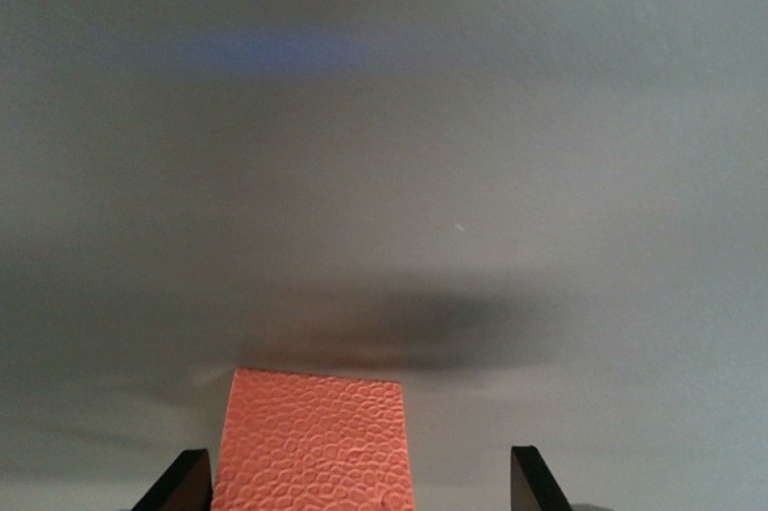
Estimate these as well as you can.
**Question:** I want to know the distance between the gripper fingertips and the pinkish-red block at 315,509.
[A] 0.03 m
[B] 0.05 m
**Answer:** [A] 0.03 m

